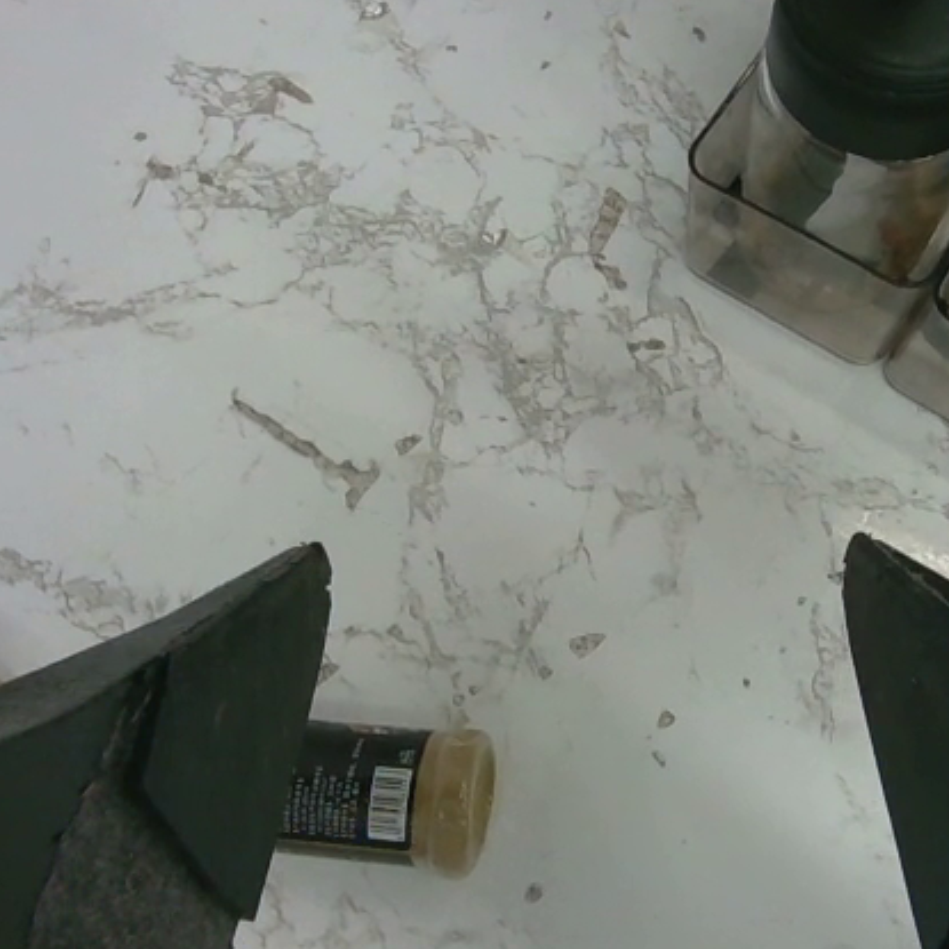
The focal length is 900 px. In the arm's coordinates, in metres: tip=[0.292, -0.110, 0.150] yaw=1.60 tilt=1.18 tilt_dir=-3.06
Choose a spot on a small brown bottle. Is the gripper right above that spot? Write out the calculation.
Small brown bottle: at (380, 794)
Spot straight below the gripper: (640, 641)
Offset right in the picture ≈ -0.068 m
Offset up in the picture ≈ -0.044 m
Picture right, in the arm's axes = (cos(yaw), sin(yaw)) = (cos(1.60), sin(1.60)) = (-0.029, 1.000)
Picture up, in the arm's axes = (-sin(yaw), cos(yaw)) = (-1.000, -0.029)
Move = offset right · picture right + offset up · picture up = -0.068 · (-0.029, 1.000) + (-0.044) · (-1.000, -0.029) = (0.046, -0.067) m
Goal = tip + move = (0.292, -0.110) + (0.046, -0.067) = (0.338, -0.177) m
Length of the move = √(0.046² + (-0.067)²) = 0.081 m
Lined up (within 0.02 m)? 0.081 ≥ 0.02, so no
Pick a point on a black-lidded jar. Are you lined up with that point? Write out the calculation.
Black-lidded jar: at (883, 78)
Spot straight below the gripper: (640, 641)
Offset right in the picture ≈ 0.063 m
Offset up in the picture ≈ 0.113 m
Picture right, in the arm's axes = (cos(yaw), sin(yaw)) = (cos(1.60), sin(1.60)) = (-0.029, 1.000)
Picture up, in the arm's axes = (-sin(yaw), cos(yaw)) = (-1.000, -0.029)
Move = offset right · picture right + offset up · picture up = 0.063 · (-0.029, 1.000) + 0.113 · (-1.000, -0.029) = (-0.115, 0.060) m
Goal = tip + move = (0.292, -0.110) + (-0.115, 0.060) = (0.177, -0.050) m
Length of the move = √((-0.115)² + 0.060²) = 0.130 m
Lined up (within 0.02 m)? 0.130 ≥ 0.02, so no
